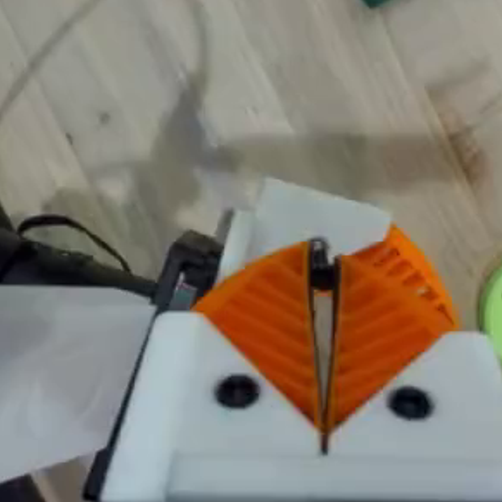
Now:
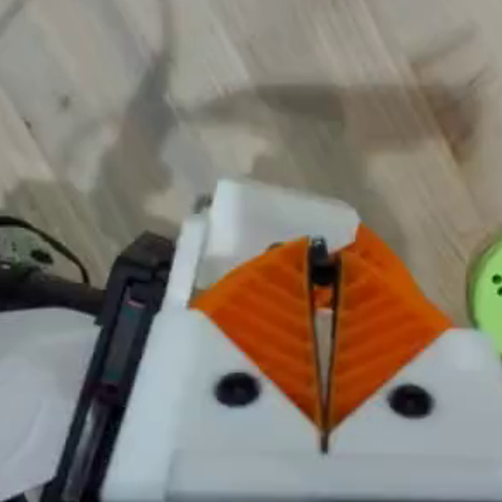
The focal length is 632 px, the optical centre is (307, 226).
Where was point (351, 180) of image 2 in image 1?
[369, 198]
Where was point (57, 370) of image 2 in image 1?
[119, 339]
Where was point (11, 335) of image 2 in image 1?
[83, 302]
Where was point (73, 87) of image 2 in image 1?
[112, 104]
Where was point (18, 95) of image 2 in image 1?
[61, 110]
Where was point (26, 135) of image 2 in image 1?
[66, 147]
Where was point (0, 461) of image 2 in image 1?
[67, 417]
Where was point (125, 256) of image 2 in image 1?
[179, 243]
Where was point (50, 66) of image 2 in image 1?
[93, 84]
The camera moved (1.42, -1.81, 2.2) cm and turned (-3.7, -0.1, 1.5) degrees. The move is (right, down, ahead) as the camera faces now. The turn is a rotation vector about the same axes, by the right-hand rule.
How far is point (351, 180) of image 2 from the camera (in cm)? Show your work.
Match in image 1: (369, 198)
Lens distortion: small
With the camera's turn undone = (369, 198) rotated by (3.7, 0.1, -1.5) degrees = (369, 155)
Disparity in y = 155 − 180 = -25 px
Pixels from centre = 155 − 226 = -71 px
Depth = (focal length × move down − pixels from centre × move ahead) / disparity = (632 × (-1.81) − (-71) × 2.2) / (-25) = (-1143.92 − (-156.2)) / (-25) = -987.72 / (-25) = 39.5 cm
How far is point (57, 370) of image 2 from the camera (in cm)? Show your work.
Match in image 1: (119, 339)
Lens distortion: small
With the camera's turn undone = (119, 339) rotated by (3.7, 0.1, -1.5) degrees = (124, 302)
Disparity in y = 302 − 370 = -68 px
Pixels from centre = 302 − 226 = 76 px
Depth = (focal length × move down − pixels from centre × move ahead) / disparity = (632 × (-1.81) − 76 × 2.2) / (-68) = (-1143.92 − 167.2) / (-68) = -1311.12 / (-68) = 19.3 cm
